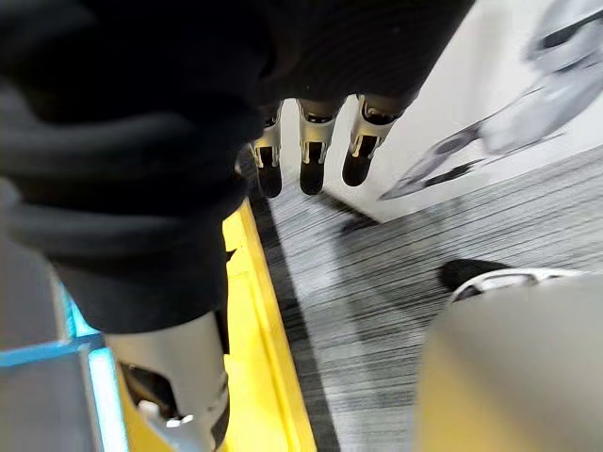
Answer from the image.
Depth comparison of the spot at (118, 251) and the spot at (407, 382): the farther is the spot at (407, 382).
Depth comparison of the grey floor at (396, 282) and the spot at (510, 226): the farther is the grey floor at (396, 282).
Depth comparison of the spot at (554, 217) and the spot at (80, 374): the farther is the spot at (80, 374).
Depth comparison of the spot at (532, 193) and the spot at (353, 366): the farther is the spot at (353, 366).
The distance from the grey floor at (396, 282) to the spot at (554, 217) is 26 centimetres.
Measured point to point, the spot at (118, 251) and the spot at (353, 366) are 63 centimetres apart.
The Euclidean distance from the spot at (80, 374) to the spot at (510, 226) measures 110 centimetres.
